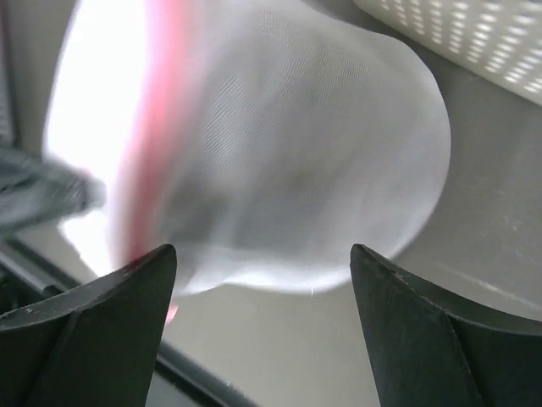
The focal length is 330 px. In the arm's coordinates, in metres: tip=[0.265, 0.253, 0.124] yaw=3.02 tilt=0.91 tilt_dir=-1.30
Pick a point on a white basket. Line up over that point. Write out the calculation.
White basket: pixel (492, 37)
Going straight down, the gripper lands at: (328, 226)
Offset right in the picture: about 0.088 m
Offset up in the picture: about 0.089 m
Picture right, in the arm's axes = (cos(yaw), sin(yaw)) = (cos(3.02), sin(3.02)) = (-0.993, 0.121)
Picture up, in the arm's axes = (-sin(yaw), cos(yaw)) = (-0.121, -0.993)
Move = offset right * picture right + offset up * picture up = 0.088 * (-0.993, 0.121) + 0.089 * (-0.121, -0.993) = (-0.098, -0.078) m
Goal = tip + move = (0.265, 0.253) + (-0.098, -0.078) = (0.167, 0.175) m
Length of the move = sqrt((-0.098)^2 + (-0.078)^2) = 0.125 m
Lined up before the move (within 0.02 m)? 0.125 >= 0.02, so no
